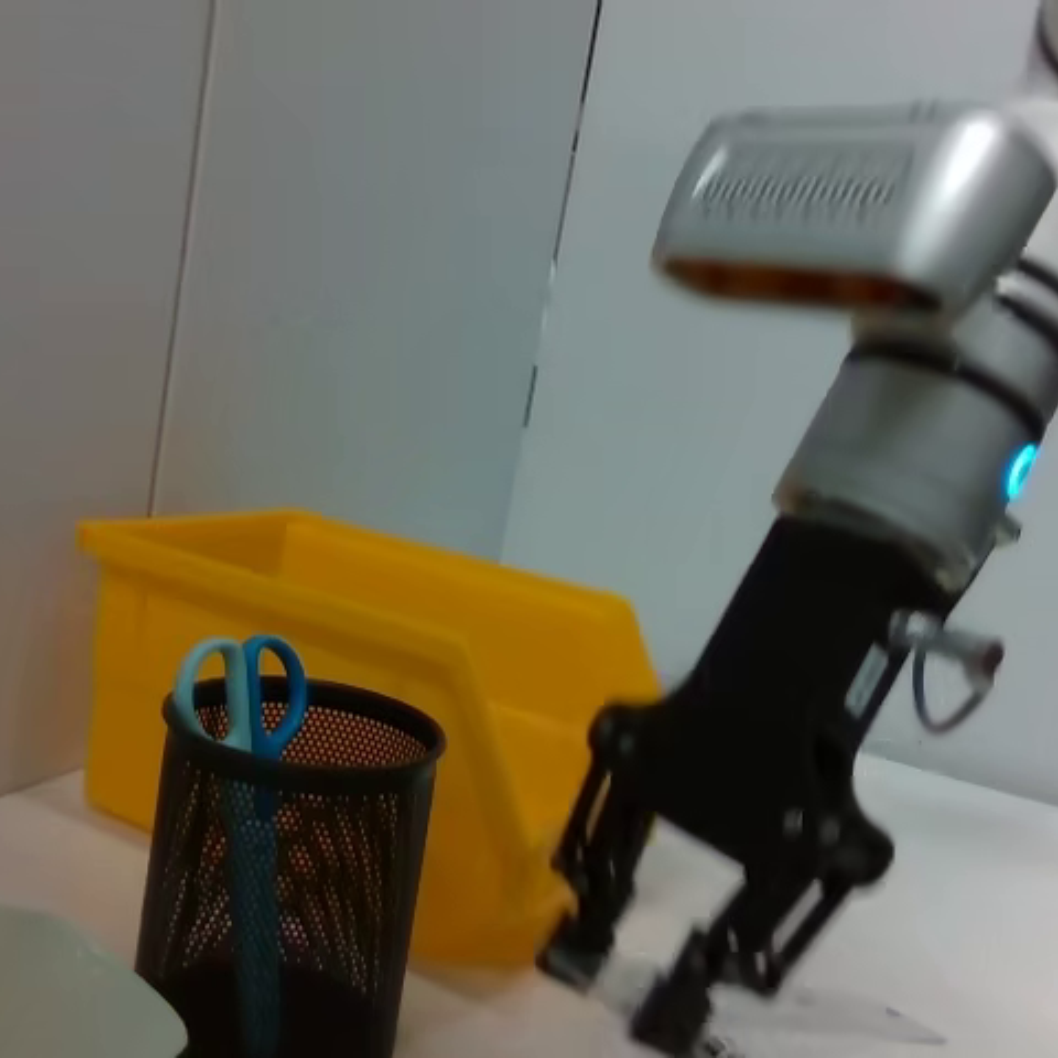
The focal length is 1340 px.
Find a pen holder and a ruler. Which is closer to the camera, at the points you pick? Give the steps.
Pen holder: pixel (285, 882), depth ≈ 36.3 cm
Ruler: pixel (838, 1019), depth ≈ 49.0 cm
Comparison: 36.3 < 49.0
Closer: pen holder
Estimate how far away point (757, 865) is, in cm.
33.7
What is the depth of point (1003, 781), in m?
0.824
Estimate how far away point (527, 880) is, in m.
0.452
